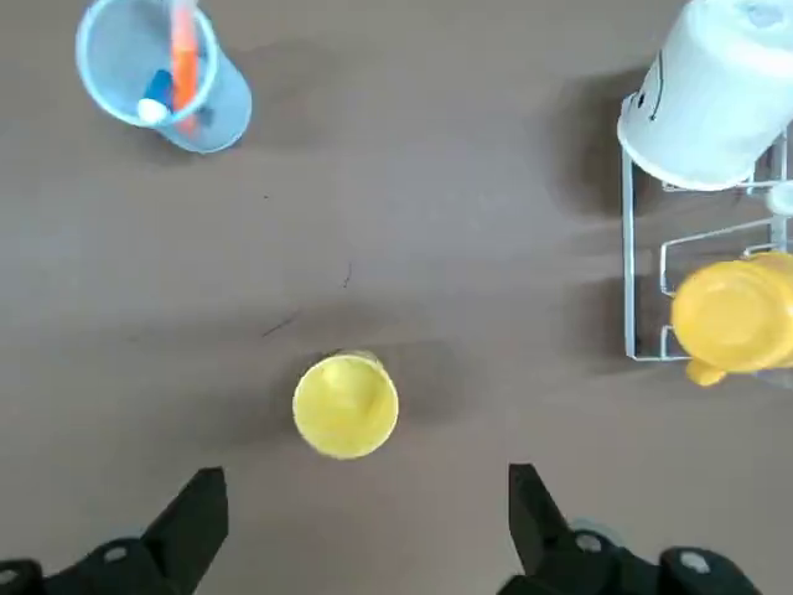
Teleop check — nudging the hand 46 cm forward, would it still be short of the small pale-blue plastic cup seen at (122, 34)?
a. Yes
b. No

b

How far in front of the tool tip does the yellow IKEA cup seen at (734, 306) sit along the gripper's axis, ignoring sideways offset?
a. 12.4 cm
b. 22.2 cm

a

in my own camera frame should I move up or down so I'm pointing straight at the small pale-blue plastic cup seen at (122, 34)
a. down
b. up

b

image from the wrist: is it up or down to get on the yellow IKEA cup seen at (734, 306)
a. down
b. up

b

Find the left/right offset of the small pale-blue plastic cup seen at (122, 34) relative to the tips of the gripper.
a. 18.3 cm right
b. 18.3 cm left

b

